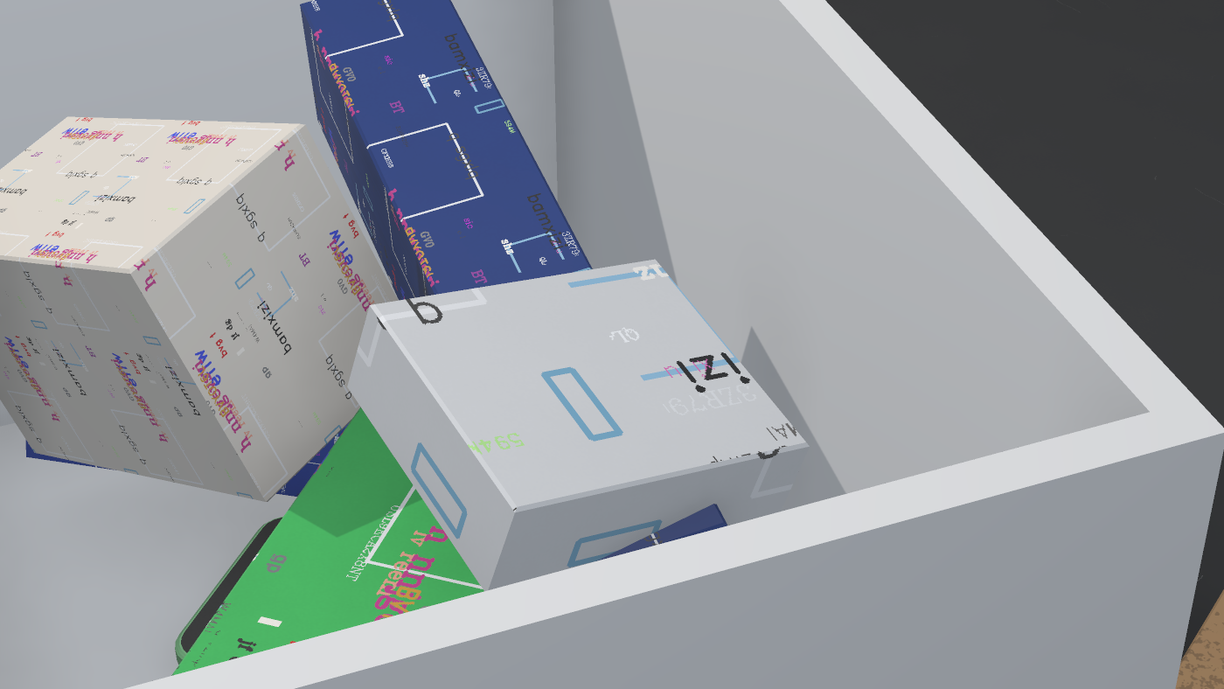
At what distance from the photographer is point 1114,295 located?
2.886ft

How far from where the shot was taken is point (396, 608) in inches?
21.63

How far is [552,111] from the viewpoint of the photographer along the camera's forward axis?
826 mm

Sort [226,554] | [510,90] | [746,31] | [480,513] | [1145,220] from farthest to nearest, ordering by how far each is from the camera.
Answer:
[1145,220] > [510,90] > [226,554] > [746,31] > [480,513]

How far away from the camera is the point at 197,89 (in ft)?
2.522

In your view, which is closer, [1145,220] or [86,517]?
[86,517]

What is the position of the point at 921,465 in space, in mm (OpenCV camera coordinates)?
(78, 31, 595)

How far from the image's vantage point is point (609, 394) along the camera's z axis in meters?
0.548

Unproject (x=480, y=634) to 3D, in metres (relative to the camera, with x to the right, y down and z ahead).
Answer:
(-0.024, 0.053, 0.430)

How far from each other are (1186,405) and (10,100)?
41.6 cm

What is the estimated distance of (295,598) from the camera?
55.1 centimetres

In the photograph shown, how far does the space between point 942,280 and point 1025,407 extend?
4.2 centimetres

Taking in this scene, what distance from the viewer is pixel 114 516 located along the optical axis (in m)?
0.780

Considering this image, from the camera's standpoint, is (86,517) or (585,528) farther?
(86,517)

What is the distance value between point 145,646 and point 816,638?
0.328 metres

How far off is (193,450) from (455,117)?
113 mm

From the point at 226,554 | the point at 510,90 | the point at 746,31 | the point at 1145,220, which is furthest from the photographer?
the point at 1145,220

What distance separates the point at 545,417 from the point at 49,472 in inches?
12.45

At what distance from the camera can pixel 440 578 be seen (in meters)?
0.559

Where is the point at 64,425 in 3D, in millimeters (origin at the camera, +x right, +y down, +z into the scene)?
(-152, 22, 652)

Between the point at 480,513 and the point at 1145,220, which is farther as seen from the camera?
the point at 1145,220

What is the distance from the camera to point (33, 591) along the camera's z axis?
752 millimetres

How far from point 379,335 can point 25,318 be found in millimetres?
125
